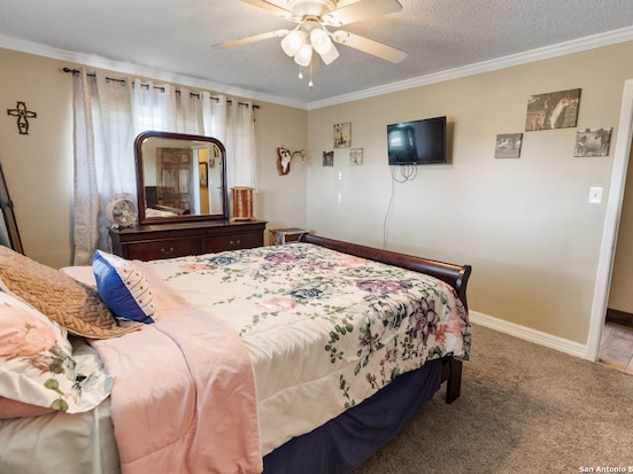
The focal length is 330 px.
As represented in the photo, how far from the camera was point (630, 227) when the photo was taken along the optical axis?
9.66 feet

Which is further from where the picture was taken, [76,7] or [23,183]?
[23,183]

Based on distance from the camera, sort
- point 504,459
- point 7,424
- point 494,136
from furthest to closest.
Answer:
point 494,136 → point 504,459 → point 7,424

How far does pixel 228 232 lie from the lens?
343cm

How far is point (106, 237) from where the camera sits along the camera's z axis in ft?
10.4

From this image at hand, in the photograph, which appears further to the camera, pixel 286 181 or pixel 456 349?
pixel 286 181

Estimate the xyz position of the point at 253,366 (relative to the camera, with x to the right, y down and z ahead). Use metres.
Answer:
(-0.19, 0.40, 1.04)

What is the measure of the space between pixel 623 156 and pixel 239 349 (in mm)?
2700

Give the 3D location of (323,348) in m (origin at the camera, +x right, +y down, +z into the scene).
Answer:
(0.03, 0.41, 1.22)

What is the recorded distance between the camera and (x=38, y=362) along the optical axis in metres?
0.84

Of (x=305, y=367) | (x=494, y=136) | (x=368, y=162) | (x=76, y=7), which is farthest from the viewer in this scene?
(x=368, y=162)

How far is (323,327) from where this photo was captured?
4.13 feet

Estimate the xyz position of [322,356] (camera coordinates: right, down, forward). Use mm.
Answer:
(24, 434, 1217)

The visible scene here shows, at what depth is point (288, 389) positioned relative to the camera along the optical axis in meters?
1.14

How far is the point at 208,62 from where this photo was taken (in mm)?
2974

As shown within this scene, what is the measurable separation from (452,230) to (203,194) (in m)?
2.58

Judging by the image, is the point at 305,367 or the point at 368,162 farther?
the point at 368,162

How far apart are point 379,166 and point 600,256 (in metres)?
2.13

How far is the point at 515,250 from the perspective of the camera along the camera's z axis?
2750 mm

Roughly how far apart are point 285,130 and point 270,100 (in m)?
0.39

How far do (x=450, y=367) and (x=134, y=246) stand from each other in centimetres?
261

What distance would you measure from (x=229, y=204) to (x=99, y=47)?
67.7 inches

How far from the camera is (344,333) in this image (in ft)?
4.20
